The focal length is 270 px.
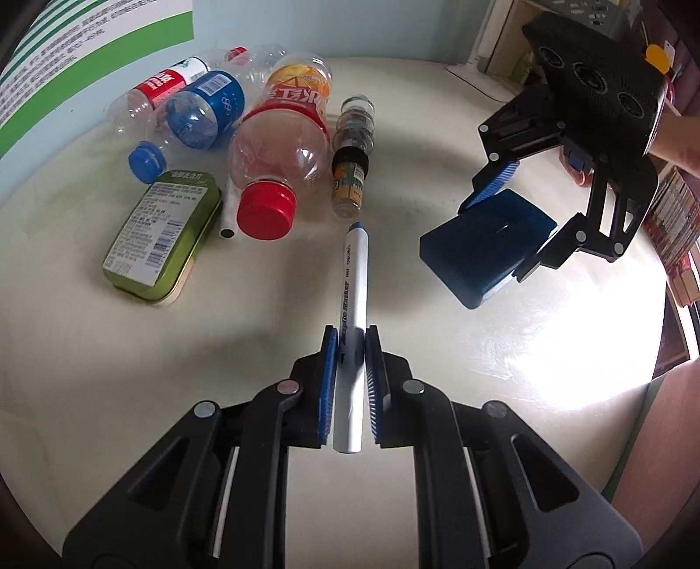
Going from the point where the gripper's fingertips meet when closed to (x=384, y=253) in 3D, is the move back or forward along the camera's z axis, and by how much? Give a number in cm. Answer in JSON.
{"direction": "forward", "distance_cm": 4.1}

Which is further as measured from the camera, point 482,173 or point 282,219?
point 482,173

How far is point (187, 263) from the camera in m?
0.140

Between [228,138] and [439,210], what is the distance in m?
0.199

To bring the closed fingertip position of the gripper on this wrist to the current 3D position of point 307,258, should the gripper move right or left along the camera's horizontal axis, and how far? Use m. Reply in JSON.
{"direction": "left", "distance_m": 0.027}

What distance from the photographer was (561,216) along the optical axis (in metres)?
0.229

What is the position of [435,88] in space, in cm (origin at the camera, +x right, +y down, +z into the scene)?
(13.4, -29.8, 34.3)

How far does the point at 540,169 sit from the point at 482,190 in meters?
0.214

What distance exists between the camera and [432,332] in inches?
5.91

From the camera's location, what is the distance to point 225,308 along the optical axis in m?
0.141

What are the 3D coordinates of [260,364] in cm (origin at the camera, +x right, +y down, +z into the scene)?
(-4.8, 4.7, 12.9)

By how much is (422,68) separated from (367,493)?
0.601 metres

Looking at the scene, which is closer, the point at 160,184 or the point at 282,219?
the point at 282,219

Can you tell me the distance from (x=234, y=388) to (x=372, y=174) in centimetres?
18.2

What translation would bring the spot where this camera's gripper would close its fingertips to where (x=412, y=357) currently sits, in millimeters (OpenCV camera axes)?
(33, 11, 11)

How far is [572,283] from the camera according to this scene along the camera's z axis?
18.5 cm

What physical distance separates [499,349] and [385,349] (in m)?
0.076

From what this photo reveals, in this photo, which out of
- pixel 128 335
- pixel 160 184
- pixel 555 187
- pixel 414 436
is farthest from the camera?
pixel 555 187

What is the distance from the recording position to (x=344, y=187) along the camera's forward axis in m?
0.161

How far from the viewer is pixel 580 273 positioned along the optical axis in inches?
7.63

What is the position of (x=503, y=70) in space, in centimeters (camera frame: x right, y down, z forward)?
(40.6, -54.5, 48.0)

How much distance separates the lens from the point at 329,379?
86 mm

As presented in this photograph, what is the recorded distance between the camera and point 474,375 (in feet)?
0.458

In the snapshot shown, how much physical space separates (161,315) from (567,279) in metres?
0.314

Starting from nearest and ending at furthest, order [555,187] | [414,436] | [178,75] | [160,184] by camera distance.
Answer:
[414,436] → [160,184] → [178,75] → [555,187]

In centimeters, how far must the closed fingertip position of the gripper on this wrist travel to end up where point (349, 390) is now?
2.8

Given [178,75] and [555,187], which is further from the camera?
[555,187]
